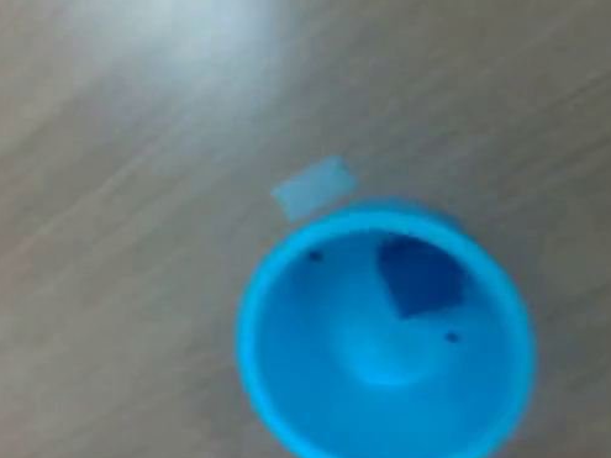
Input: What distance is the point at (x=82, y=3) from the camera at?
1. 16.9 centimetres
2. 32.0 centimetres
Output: 2
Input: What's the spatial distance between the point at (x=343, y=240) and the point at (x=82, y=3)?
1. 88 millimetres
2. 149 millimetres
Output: 2
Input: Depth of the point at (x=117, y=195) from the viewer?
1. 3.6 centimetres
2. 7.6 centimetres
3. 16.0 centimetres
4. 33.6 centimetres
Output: 4
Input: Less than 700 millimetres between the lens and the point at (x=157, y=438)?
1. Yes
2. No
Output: 1
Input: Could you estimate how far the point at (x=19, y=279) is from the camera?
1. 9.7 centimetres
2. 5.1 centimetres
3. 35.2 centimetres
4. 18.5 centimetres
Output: 3
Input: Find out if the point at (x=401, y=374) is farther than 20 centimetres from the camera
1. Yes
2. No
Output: 1
